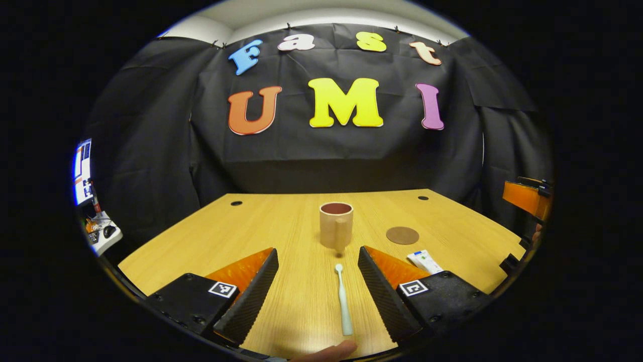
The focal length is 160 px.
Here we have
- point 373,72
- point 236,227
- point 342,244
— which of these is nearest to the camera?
point 342,244

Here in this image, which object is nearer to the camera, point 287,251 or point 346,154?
point 287,251

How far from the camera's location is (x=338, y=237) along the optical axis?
288mm

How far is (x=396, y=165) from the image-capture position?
695 millimetres

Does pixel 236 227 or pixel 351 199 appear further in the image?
pixel 351 199

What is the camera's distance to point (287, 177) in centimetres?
73.2

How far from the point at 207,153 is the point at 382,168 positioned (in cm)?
89.4

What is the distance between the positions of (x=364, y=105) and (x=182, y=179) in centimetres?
100.9

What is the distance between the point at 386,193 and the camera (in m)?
0.682

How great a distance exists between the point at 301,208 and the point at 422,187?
620 mm

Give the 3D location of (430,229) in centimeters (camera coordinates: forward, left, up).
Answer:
(35.3, -30.7, -14.2)

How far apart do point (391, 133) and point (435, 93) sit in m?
0.425

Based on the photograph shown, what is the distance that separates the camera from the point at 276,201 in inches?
24.88

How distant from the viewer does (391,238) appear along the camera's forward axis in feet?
1.119

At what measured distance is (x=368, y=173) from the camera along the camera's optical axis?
2.346 ft

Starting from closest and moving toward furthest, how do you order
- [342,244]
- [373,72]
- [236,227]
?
1. [342,244]
2. [236,227]
3. [373,72]

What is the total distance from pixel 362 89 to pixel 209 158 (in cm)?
87.8

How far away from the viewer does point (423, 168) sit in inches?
26.91

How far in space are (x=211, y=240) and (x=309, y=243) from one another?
25.3 cm

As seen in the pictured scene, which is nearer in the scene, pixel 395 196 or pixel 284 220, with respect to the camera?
pixel 284 220

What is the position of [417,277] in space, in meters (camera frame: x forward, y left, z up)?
(0.079, -0.070, -0.075)

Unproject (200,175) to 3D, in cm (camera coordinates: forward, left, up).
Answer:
(70.0, 64.8, 5.4)

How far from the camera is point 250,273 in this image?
0.094 metres
